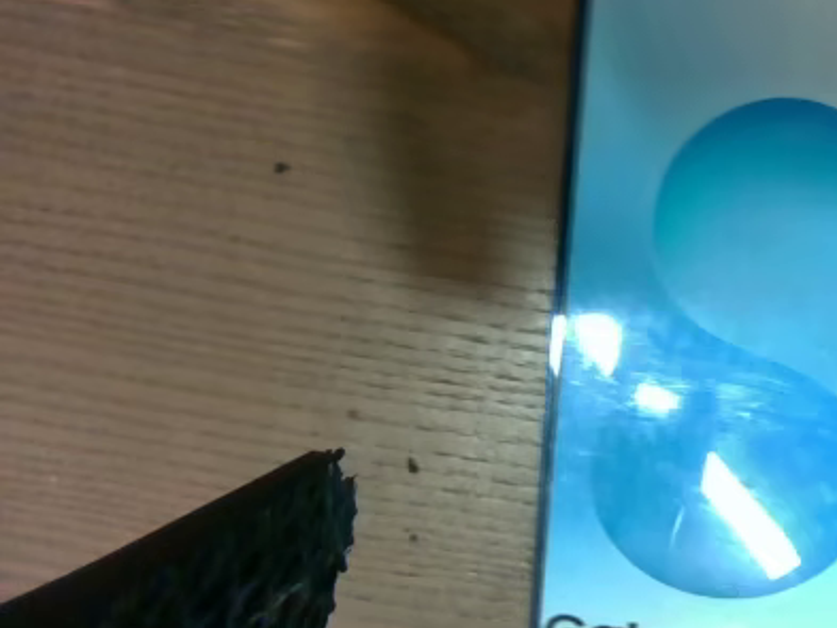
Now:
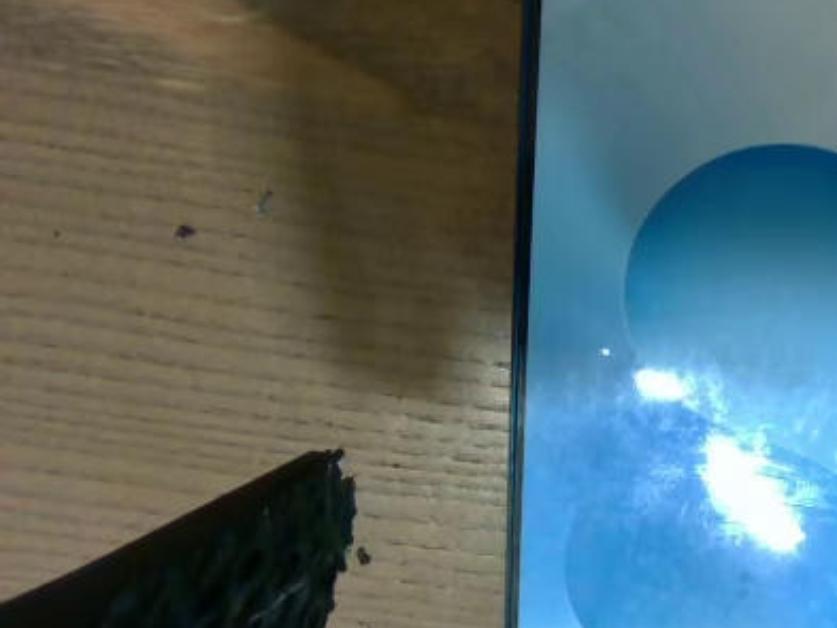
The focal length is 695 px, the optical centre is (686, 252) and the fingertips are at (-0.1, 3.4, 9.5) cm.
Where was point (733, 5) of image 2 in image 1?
out of view
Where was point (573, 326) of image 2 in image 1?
[609, 260]
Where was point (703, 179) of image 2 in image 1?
[721, 128]
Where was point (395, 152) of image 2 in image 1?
[464, 104]
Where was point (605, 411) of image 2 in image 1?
[633, 329]
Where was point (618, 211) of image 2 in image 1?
[649, 154]
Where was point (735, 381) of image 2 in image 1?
[742, 309]
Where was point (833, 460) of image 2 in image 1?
[825, 378]
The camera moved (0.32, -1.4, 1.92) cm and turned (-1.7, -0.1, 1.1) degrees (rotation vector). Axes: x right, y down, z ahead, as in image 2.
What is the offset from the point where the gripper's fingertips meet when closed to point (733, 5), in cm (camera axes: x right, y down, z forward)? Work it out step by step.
Match in image 1: out of view, so can't triangulate
Depth ≈ 8.7 cm
Right of the camera = (x − centre x) × depth / focal length = (733 − 686) × 8.7 / 695 = 0.6 cm
Down from the camera = (y − centre y) × depth / focal length = (5 − 252) × 8.7 / 695 = -3.1 cm
Offset = (right, down, depth) − fingertips = (0.6, -3.1, 8.7) − (-0.1, 3.4, 9.5) = (0.7, -6.5, -0.8) cm
Between the fingers? no
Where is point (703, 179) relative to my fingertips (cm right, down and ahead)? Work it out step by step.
Match in image 1: (721, 128)
Lens distortion: small
Corrected for the turn = (721, 128) rotated by (1.7, 0.1, -1.1) degrees = (720, 106)
Shift in y = 106 − 179 = -73 px
Pixels from centre = 106 − 252 = -146 px
Depth = (focal length × move down − pixels from centre × move ahead) / shift = (695 × (-1.4) − (-146) × 1.92) / (-73) = (-973 − (-280.32)) / (-73) = -692.68 / (-73) = 9.5 cm
Right of the camera = (x − centre x) × depth / focal length = (703 − 686) × 9.5 / 695 = 0.2 cm
Down from the camera = (y − centre y) × depth / focal length = (179 − 252) × 9.5 / 695 = -1.0 cm
Offset = (right, down, depth) − fingertips = (0.2, -1.0, 9.5) − (-0.1, 3.4, 9.5) = (0.3, -4.4, 0.0) cm
Between the fingers? no
